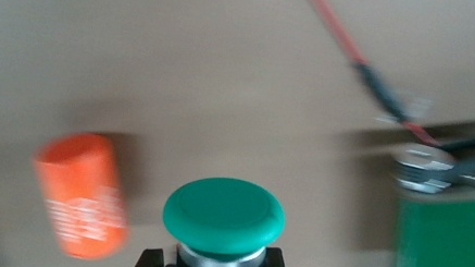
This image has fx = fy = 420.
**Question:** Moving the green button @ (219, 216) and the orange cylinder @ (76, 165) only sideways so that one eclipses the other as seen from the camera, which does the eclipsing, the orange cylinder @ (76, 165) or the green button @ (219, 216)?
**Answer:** The green button.

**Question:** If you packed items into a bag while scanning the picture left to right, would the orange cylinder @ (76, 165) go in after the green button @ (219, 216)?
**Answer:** No.

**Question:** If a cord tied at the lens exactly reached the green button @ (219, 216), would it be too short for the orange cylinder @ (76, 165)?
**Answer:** Yes.

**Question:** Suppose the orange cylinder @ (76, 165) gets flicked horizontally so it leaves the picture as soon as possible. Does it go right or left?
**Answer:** Left.

